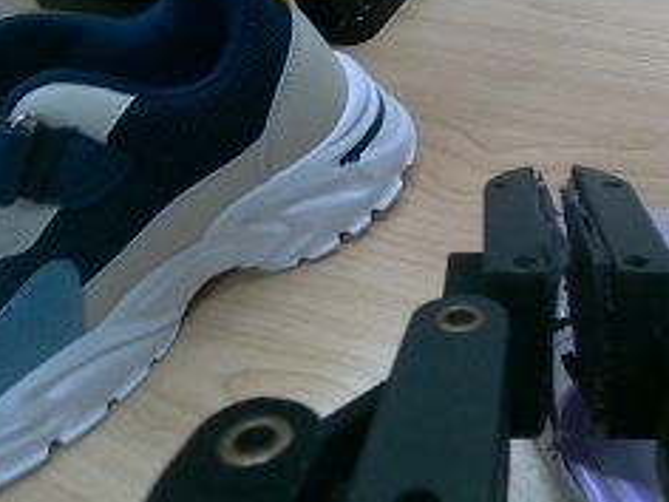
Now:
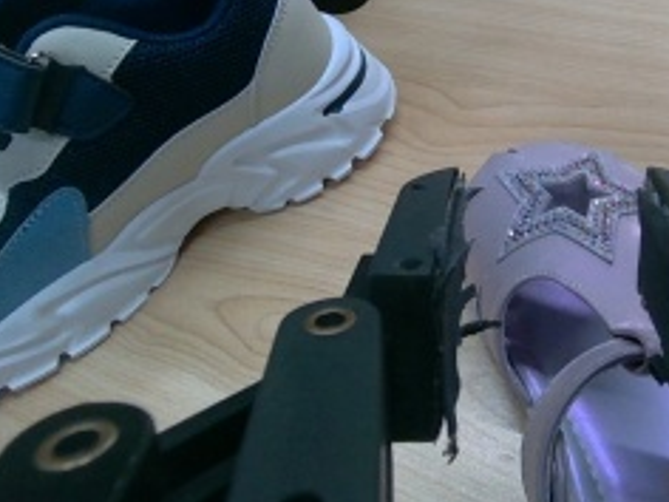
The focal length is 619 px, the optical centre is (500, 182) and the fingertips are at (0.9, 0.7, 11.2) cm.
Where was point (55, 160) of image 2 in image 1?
[44, 231]
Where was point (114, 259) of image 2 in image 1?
[111, 333]
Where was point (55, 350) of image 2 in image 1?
[45, 438]
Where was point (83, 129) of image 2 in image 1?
[76, 196]
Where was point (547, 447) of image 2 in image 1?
out of view
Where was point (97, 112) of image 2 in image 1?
[92, 176]
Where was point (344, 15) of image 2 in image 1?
[355, 47]
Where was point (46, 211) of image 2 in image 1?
[34, 287]
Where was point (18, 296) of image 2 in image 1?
[3, 382]
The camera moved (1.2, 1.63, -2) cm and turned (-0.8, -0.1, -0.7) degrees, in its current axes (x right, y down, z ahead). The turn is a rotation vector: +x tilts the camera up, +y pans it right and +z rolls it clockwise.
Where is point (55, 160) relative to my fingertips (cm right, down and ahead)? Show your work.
Match in image 1: (44, 231)
Lens distortion: small
Without the rotation = (44, 231) rotated by (0.8, 0.1, 0.7) degrees = (46, 217)
Disparity in y = 217 - 160 = 57 px
Pixels from centre = 217 - 182 = 35 px
Depth = (focal length × move down - pixels from centre × move ahead) / disparity = (619 × 1.63 - 35 × (-2)) / 57 = (1008.97 - (-70)) / 57 = 1078.97 / 57 = 18.9 cm
Right of the camera ≈ -13.8 cm
Down from the camera ≈ -0.7 cm
From the fingertips = (right, down, depth) - fingertips = (-13.8, -0.7, 18.9) - (0.9, 0.7, 11.2) = (-14.7, -1.4, 7.7) cm
If I closed now, would that point be between the fingertips? no
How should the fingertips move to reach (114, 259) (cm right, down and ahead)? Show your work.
Match in image 1: (111, 333)
Lens distortion: small
Without the rotation = (111, 333) rotated by (0.8, 0.1, 0.7) degrees = (112, 319)
Disparity in y = 319 - 259 = 60 px
Pixels from centre = 319 - 182 = 137 px
Depth = (focal length × move down - pixels from centre × move ahead) / disparity = (619 × 1.63 - 137 × (-2)) / 60 = (1008.97 - (-274)) / 60 = 1282.97 / 60 = 21.4 cm
Right of the camera = (x - centre x) × depth / focal length = (114 - 500) × 21.4 / 619 = -13.3 cm
Down from the camera = (y - centre y) × depth / focal length = (259 - 182) × 21.4 / 619 = 2.7 cm
From the fingertips = (right, down, depth) - fingertips = (-13.3, 2.7, 21.4) - (0.9, 0.7, 11.2) = (-14.2, 2.0, 10.2) cm
If I closed now, would that point be between the fingertips? no
